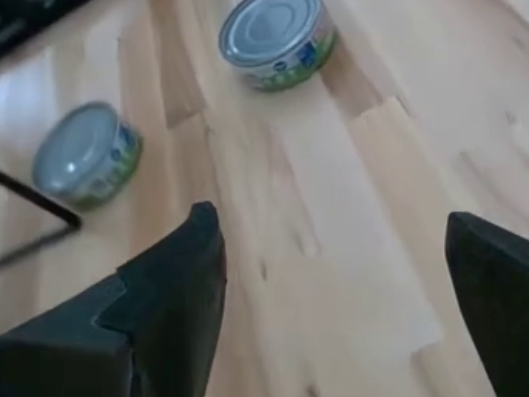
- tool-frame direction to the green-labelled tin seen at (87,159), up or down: Down.
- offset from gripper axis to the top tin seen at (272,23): Left 27 mm, up 10 mm.
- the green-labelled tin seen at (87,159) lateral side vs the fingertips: Left.
